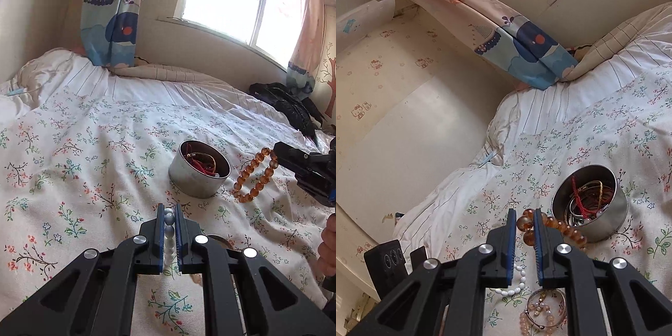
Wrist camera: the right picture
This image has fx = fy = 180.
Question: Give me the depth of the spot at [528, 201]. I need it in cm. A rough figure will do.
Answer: Roughly 42cm.

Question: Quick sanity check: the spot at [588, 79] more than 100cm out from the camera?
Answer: No.

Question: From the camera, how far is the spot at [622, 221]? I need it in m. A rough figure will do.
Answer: I'd estimate 0.18m.

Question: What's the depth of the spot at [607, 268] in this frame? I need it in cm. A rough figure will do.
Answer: The depth is 6cm.

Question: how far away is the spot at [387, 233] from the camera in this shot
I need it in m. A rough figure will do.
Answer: Roughly 0.68m from the viewpoint.

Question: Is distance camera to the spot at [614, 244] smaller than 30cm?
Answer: Yes.

